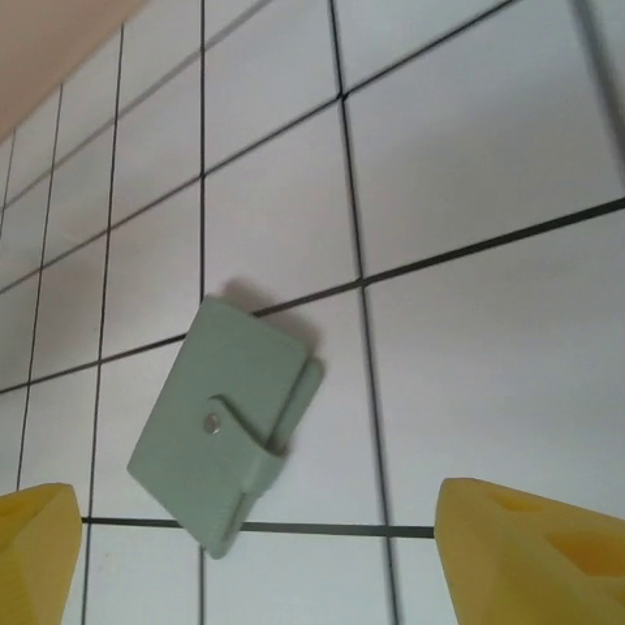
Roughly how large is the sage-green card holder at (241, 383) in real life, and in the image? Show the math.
Physical span ≈ 10.3 cm
Opposite edges: (178, 522), (269, 325)
Span in the image = √((269 - 178)² + (522 - 325)²) = 217 px
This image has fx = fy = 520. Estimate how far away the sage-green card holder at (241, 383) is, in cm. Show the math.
Depth = focal length × physical span / span in the image = 520 × 10.3 / 217 = 24.7 cm
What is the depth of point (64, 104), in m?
0.488
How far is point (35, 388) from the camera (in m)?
0.401
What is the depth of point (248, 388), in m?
0.238
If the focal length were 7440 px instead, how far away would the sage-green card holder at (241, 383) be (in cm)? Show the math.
Depth = focal length × physical span / span in the image = 7440 × 10.3 / 217 = 353.1 cm
